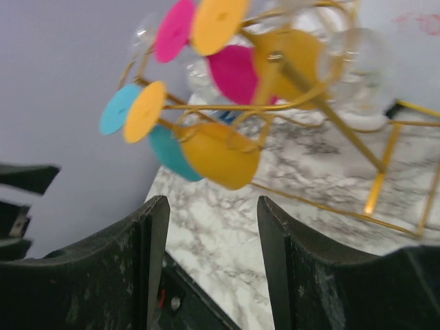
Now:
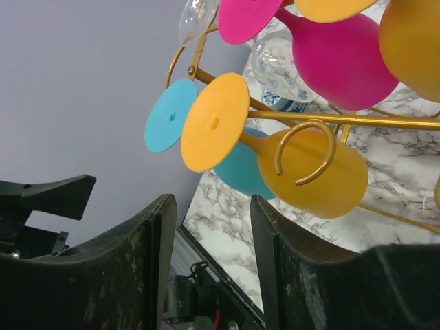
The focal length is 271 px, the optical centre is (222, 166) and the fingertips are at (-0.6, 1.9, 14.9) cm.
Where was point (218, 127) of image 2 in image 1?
[148, 115]
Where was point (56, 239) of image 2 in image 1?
[19, 212]
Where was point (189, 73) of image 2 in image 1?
[134, 80]
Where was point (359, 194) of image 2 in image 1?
[251, 171]
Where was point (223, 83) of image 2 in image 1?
[154, 87]
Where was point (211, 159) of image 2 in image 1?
[141, 134]
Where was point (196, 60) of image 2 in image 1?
[141, 71]
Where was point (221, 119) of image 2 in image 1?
[150, 109]
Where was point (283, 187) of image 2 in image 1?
[203, 167]
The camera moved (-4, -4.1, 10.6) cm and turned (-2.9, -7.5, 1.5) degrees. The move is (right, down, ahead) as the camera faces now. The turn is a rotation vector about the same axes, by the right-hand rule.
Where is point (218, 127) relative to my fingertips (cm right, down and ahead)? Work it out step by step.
In image 1: (148, 115)
Lens distortion: small
With the camera's turn undone = (148, 115) rotated by (2.9, 7.5, -1.5) degrees = (183, 104)
Disparity in x = 183 - 218 = -35 px
Pixels from centre = 183 - 222 = -39 px
Depth = (focal length * move right - pixels from centre * move ahead) / disparity = (271 * (-4) - (-39) * 10.6) / (-35) = (-1084 - (-413.4)) / (-35) = -670.6 / (-35) = 19.2 cm
Right of the camera = (x - centre x) * depth / focal length = (218 - 222) * 19.2 / 271 = -0.3 cm
Down from the camera = (y - centre y) * depth / focal length = (127 - 166) * 19.2 / 271 = -2.8 cm
Offset = (right, down, depth) - fingertips = (-0.3, -2.8, 19.2) - (-0.6, 1.9, 14.9) = (0.3, -4.7, 4.3) cm
Between the fingers? no
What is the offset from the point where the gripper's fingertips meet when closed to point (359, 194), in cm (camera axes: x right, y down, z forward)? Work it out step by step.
In image 1: (251, 171)
Lens distortion: small
With the camera's turn undone = (251, 171) rotated by (2.9, 7.5, -1.5) degrees = (288, 156)
Disparity in x = 288 - 359 = -71 px
Pixels from centre = 288 - 222 = 66 px
Depth = (focal length * move right - pixels from centre * move ahead) / disparity = (271 * (-4) - 66 * 10.6) / (-71) = (-1084 - 699.6) / (-71) = -1783.6 / (-71) = 25.1 cm
Right of the camera ≈ 12.9 cm
Down from the camera ≈ 2.6 cm
Offset = (right, down, depth) - fingertips = (12.9, 2.6, 25.1) - (-0.6, 1.9, 14.9) = (13.5, 0.7, 10.2) cm
Between the fingers? no
